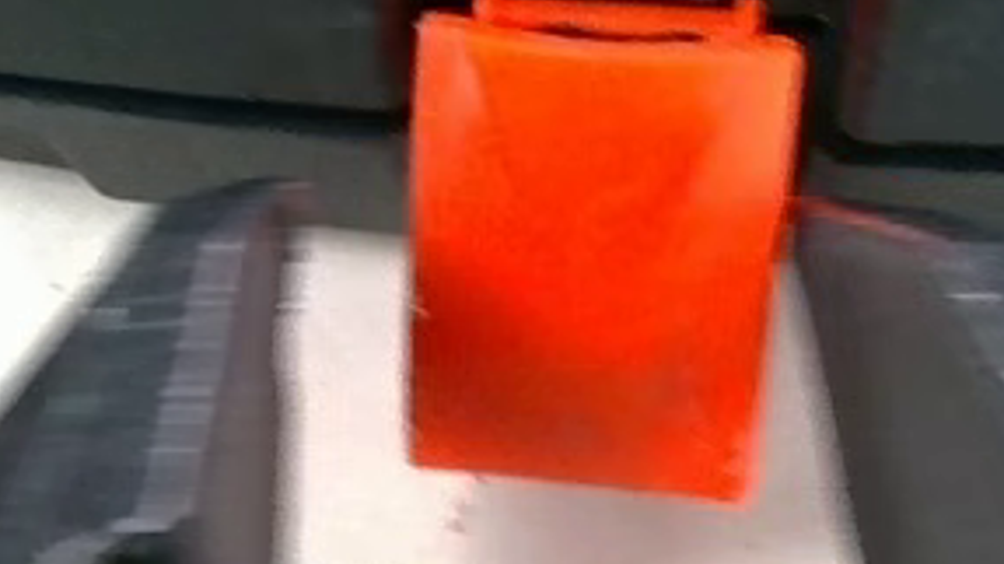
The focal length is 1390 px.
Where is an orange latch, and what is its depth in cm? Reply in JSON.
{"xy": [599, 145], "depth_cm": 10.1}
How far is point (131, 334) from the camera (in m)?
0.074
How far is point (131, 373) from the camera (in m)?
0.071
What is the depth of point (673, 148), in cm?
10.1
